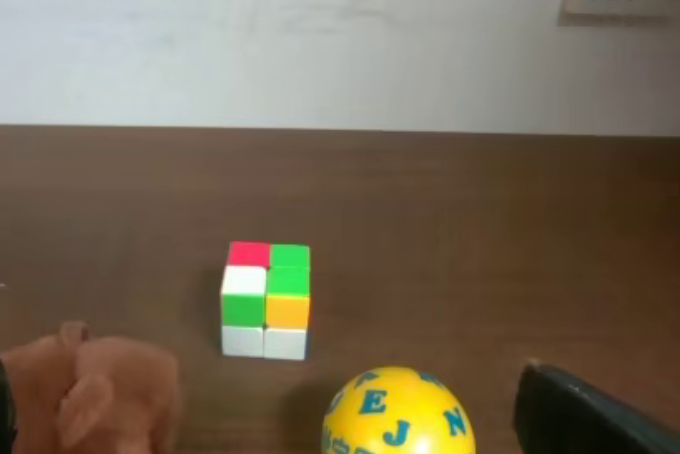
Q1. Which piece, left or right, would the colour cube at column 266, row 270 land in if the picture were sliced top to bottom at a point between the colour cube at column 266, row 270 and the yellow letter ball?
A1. Left

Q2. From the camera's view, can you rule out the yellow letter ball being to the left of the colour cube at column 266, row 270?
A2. Yes

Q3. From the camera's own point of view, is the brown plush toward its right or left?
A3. Left

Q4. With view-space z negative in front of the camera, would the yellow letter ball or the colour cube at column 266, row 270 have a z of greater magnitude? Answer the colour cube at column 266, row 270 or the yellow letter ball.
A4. The colour cube

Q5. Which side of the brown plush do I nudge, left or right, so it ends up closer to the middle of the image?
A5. Left

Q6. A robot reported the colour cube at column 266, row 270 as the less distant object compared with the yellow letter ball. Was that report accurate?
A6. No

